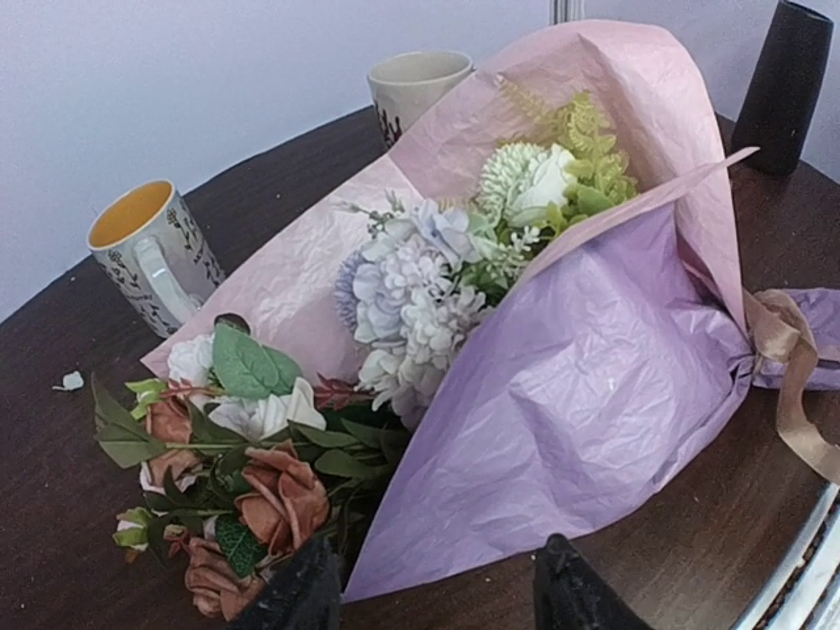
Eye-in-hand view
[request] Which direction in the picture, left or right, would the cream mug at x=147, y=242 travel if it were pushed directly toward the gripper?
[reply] right
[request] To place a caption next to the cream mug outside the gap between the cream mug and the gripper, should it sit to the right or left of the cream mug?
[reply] left
